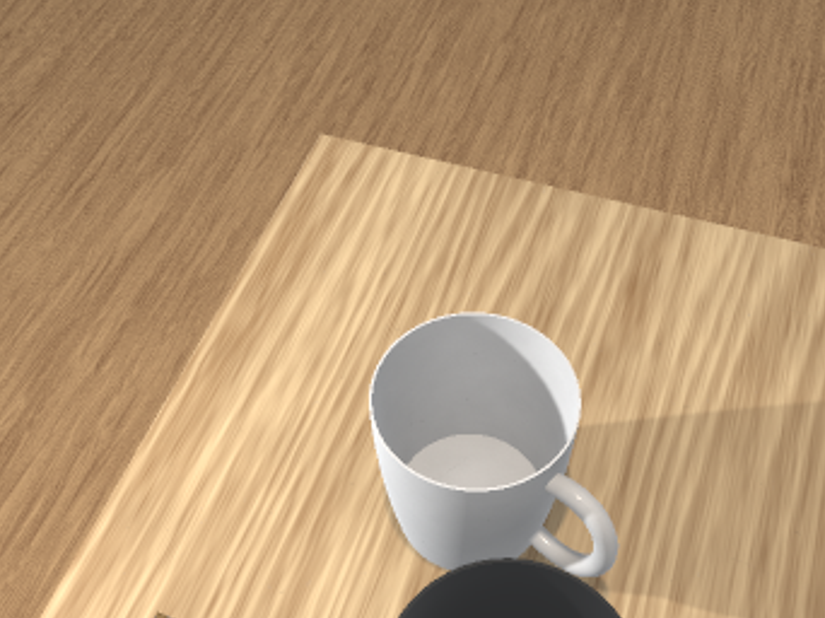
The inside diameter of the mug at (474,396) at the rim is 3.4 inches.
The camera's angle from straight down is 38 degrees.
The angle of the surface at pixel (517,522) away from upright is 4 degrees.
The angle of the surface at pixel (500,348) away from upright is 2 degrees.
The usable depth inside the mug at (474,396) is 3.6 inches.
